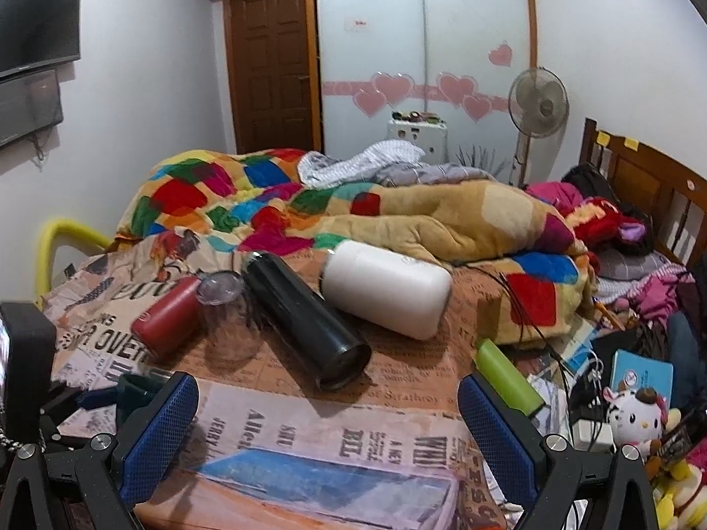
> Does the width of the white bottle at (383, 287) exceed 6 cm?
yes
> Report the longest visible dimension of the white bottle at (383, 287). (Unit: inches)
approximately 5.4 in
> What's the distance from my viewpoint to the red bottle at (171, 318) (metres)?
approximately 0.325 m
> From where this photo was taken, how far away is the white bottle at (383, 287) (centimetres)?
approximately 31.3 cm
